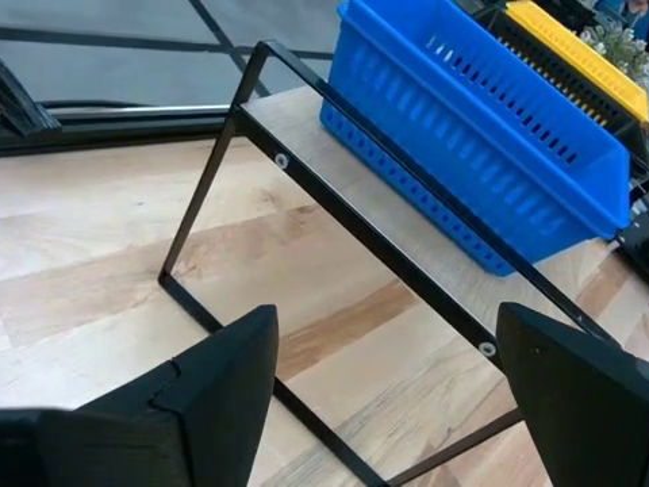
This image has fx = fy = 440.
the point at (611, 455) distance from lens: 0.064 metres
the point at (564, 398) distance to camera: 0.076 metres
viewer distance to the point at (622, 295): 0.604 metres
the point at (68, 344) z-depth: 0.253 metres
